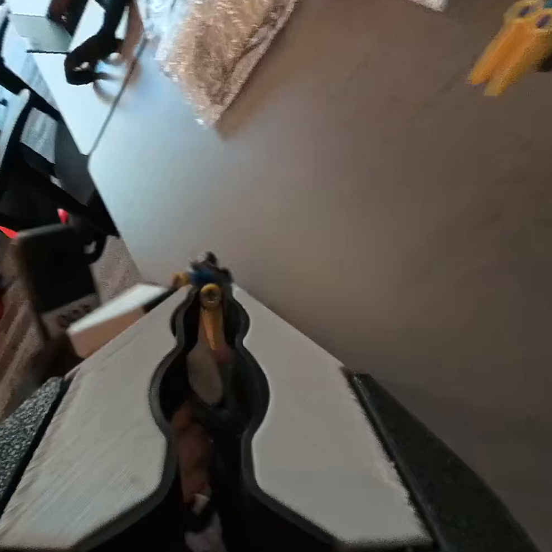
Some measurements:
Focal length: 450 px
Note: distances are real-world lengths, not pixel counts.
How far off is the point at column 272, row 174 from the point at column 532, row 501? approximately 263 mm
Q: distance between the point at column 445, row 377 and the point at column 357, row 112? approximately 182 mm
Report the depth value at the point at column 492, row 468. approximately 209 mm
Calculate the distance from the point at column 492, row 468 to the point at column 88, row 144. approximately 605 mm
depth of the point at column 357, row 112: approximately 322 mm
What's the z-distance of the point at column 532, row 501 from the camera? approximately 197 mm
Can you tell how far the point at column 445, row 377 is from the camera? approximately 234 mm
